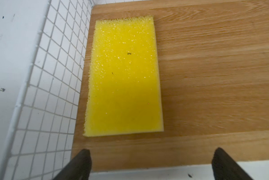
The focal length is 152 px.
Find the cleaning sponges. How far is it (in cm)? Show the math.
Pixel: (124, 76)
Opposite edges: (114, 19), (124, 134)
Apparent span = √((124 - 114)² + (134 - 19)²) = 115 px
Real span ≈ 11.6 cm
Depth = focal length × real span / apparent span = 152 × 11.6 / 115 = 15.3 cm
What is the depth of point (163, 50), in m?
0.181
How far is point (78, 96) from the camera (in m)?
0.166
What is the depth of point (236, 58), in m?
0.171
